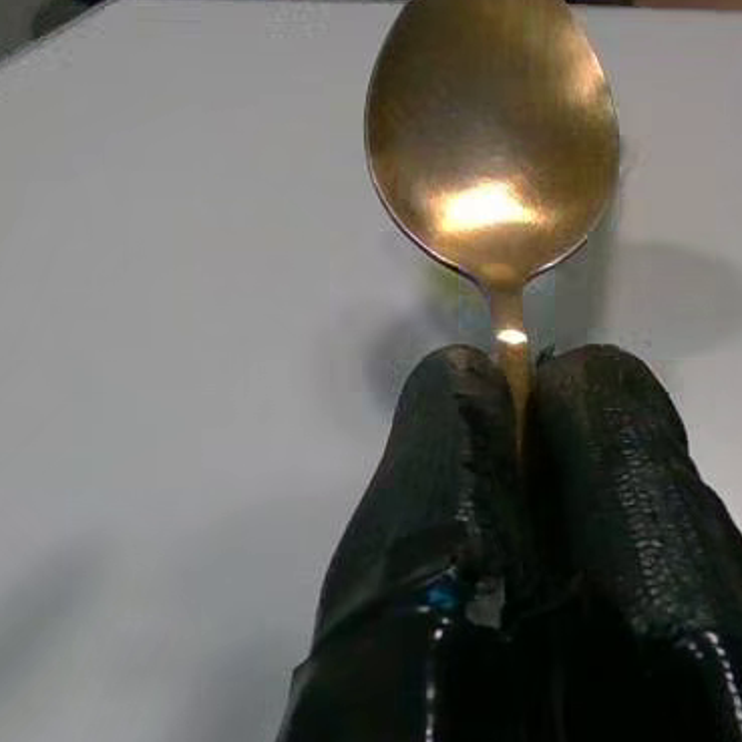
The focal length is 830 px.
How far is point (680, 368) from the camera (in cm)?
30.0
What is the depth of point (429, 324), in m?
0.325
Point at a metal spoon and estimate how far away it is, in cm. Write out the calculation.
Pixel: (491, 131)
Endpoints: (414, 240), (616, 124)
Size in pixels = sqrt((616 - 414)^2 + (240 - 124)^2) = 233 px
True size: about 3.8 cm
Distance from the camera = focal length * true size / size in pixels = 830 * 3.8 / 233 = 13.5 cm
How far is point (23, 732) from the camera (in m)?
0.209
